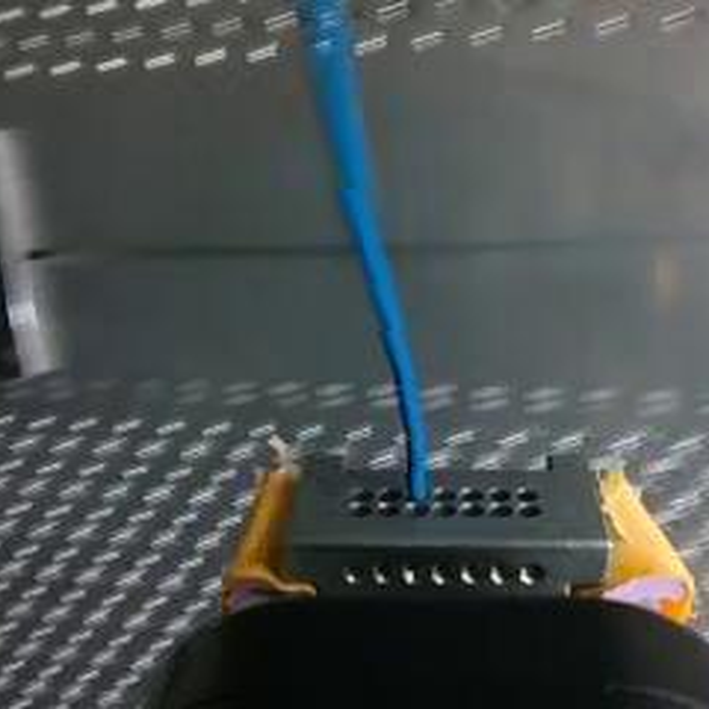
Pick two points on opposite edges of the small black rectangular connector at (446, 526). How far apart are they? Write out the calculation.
True size ≈ 3.9 cm
Opposite edges: (291, 525), (604, 528)
Size in pixels = √((604 - 291)² + (528 - 525)²) = 313 px
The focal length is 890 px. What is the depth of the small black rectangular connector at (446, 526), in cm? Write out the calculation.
Depth = focal length × true size / size in pixels = 890 × 3.9 / 313 = 11.1 cm
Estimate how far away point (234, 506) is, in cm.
36.1
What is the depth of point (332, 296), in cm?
32.7
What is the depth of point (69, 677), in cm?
40.6
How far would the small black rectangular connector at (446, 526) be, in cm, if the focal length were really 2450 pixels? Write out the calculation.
Depth = focal length × true size / size in pixels = 2450 × 3.9 / 313 = 30.5 cm
